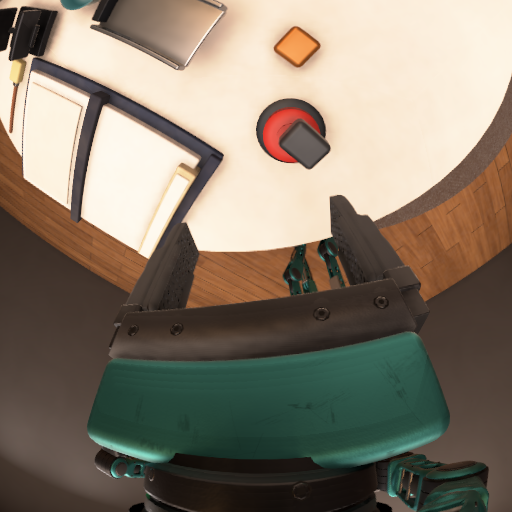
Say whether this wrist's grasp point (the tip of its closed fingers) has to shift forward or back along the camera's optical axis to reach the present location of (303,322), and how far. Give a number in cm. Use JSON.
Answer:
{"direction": "back", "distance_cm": 9.3}

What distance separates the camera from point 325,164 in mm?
356

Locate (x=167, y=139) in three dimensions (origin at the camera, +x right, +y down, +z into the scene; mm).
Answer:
(-143, -188, 322)

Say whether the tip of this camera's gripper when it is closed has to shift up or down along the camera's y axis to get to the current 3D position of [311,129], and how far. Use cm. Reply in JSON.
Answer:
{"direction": "up", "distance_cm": 13.9}

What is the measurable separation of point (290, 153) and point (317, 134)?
0.044 meters

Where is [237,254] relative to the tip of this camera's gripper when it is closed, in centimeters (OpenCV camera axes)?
(-13.2, 0.9, 145.9)

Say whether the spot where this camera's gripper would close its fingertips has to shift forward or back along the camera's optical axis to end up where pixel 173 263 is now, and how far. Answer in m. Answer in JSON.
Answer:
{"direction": "back", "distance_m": 0.035}

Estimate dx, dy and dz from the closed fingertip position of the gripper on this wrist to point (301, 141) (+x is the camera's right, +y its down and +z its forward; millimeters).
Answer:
(55, -126, 113)

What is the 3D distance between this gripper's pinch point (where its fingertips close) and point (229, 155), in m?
0.264

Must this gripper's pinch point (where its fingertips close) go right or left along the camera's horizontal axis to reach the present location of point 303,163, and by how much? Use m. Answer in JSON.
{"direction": "right", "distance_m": 0.061}

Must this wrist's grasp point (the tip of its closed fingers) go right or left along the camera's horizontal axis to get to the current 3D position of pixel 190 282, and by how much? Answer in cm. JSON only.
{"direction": "left", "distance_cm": 4.2}

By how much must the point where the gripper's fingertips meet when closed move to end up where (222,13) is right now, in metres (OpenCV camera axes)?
(-0.041, -0.256, 0.004)

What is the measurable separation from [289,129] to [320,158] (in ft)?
0.183

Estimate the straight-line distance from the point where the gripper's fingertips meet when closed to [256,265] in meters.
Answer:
1.522

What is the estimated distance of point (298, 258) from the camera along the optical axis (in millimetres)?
1064

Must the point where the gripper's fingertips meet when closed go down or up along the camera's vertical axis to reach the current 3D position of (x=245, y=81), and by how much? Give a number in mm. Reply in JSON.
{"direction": "up", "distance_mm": 237}

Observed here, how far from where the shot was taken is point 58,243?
5.825 ft

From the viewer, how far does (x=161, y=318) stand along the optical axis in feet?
0.231

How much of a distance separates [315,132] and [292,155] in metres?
0.044

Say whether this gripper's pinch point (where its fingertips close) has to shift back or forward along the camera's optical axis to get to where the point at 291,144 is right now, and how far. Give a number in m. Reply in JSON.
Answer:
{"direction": "forward", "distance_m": 0.117}
